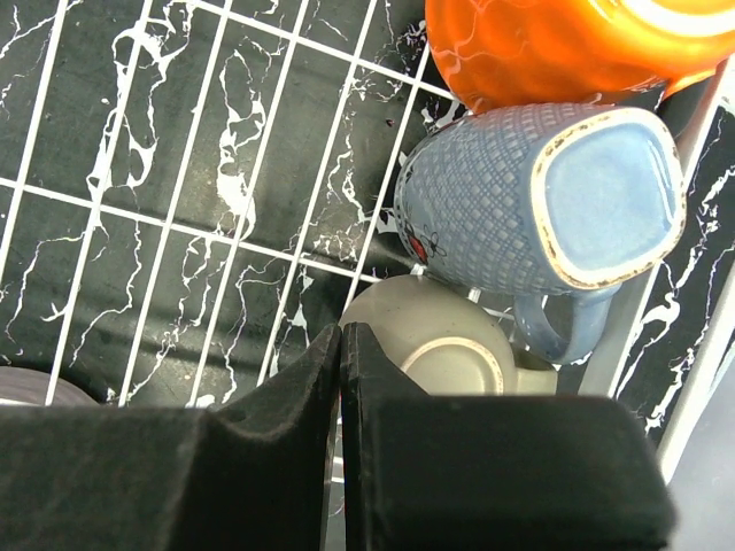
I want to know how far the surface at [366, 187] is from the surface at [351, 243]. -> 0.03 metres
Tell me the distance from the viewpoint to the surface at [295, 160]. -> 0.22 metres
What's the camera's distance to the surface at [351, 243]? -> 0.24 metres
